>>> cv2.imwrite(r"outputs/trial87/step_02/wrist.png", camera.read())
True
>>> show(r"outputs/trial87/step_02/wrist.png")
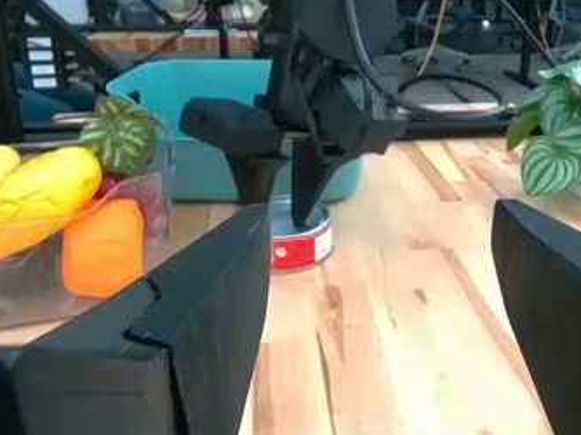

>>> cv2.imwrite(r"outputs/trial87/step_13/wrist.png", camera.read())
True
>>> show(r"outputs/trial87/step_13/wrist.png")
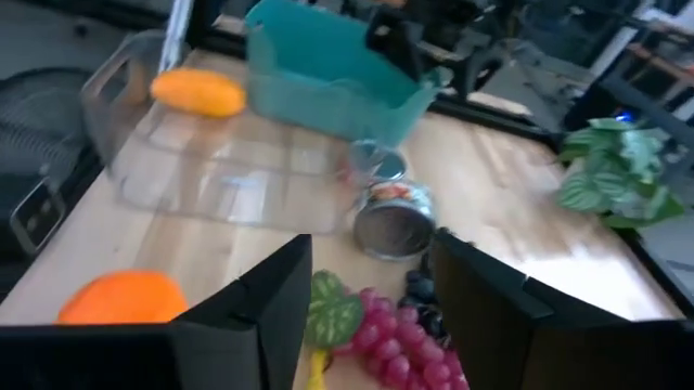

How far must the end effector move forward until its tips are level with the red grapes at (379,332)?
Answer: ~4.5 in
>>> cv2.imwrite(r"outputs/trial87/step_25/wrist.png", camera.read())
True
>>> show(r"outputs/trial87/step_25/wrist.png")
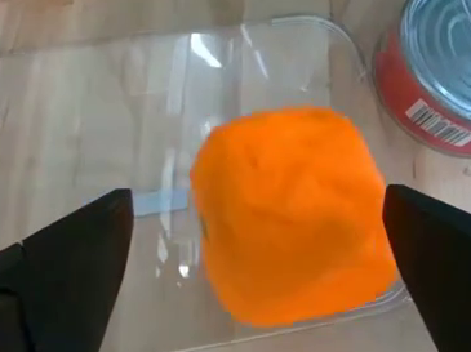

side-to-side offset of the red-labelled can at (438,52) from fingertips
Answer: 3.3 in right
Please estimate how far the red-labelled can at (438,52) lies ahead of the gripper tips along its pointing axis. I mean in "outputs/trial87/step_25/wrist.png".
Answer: ~3.8 in
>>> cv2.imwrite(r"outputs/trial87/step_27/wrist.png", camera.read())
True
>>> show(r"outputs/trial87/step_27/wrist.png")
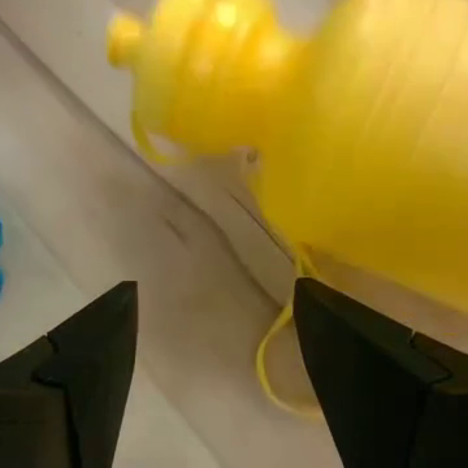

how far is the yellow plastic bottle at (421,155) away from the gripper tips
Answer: ~2.2 in
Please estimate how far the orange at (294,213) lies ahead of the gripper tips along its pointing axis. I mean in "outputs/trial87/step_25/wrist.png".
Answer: ~0.7 in
